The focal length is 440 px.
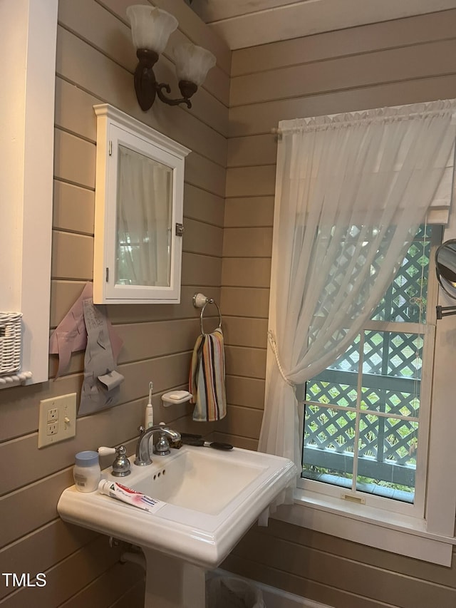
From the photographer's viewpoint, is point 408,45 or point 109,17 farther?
point 408,45

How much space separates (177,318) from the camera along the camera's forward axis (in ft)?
5.61

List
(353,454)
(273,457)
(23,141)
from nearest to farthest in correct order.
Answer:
1. (23,141)
2. (273,457)
3. (353,454)

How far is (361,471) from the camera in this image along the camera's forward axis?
72.6 inches

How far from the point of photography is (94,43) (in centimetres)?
125

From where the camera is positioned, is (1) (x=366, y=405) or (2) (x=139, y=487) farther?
(1) (x=366, y=405)

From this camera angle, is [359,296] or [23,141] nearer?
[23,141]

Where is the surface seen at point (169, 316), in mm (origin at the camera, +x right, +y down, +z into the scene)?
(-222, 46, 1664)

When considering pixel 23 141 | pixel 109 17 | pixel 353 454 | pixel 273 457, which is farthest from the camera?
pixel 353 454

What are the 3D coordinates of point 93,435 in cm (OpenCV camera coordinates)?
(-40, 40, 133)

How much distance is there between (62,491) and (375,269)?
127 centimetres

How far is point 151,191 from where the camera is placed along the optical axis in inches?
57.8

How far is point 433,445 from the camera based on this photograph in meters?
1.63

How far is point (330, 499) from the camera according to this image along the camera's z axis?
1.86m

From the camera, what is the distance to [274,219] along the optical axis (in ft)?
6.14

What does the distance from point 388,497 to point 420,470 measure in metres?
0.18

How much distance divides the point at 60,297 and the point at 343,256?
1.03m

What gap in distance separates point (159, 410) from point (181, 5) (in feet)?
4.87

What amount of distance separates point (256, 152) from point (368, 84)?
0.51 meters

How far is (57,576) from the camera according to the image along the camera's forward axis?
4.00ft

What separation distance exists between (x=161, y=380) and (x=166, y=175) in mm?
734

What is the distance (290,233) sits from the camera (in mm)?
1781

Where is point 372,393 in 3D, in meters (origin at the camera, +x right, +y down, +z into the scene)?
(0.59, 0.36, 1.81)
